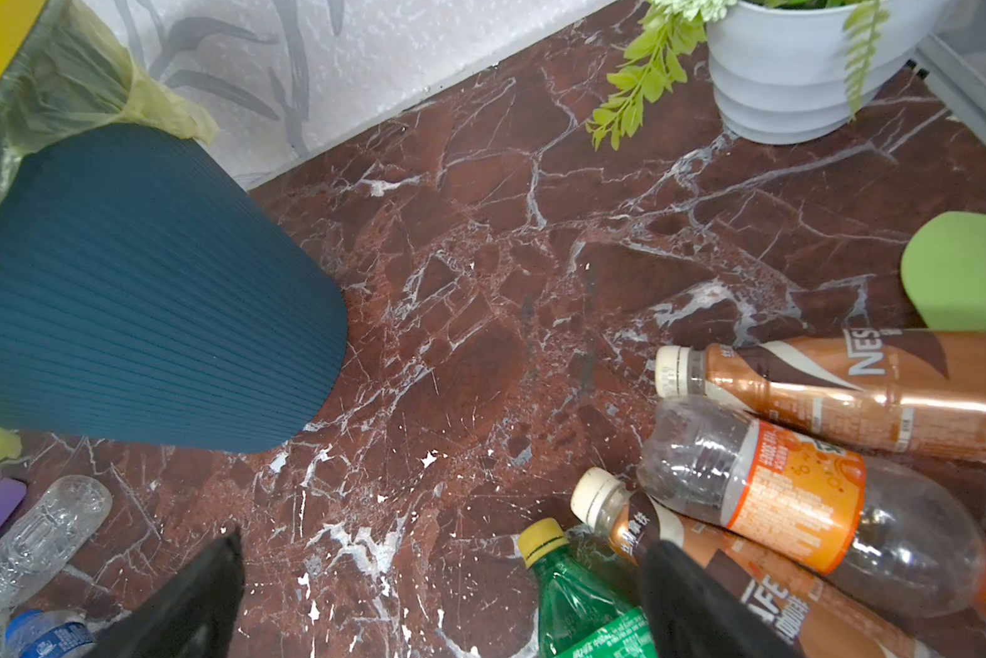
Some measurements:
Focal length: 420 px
Is the green bottle near (580, 609) to your left, gripper-wise?
no
In the wrist camera, up or down from the end effector centerline, how far is the green bottle near (580, 609)? Answer in a sentence.
Go 15.9 cm down.
Quick check: fingertips to the green bottle near (580, 609), along the approach axis, how far? Tell me briefly.
Approx. 8.4 cm.
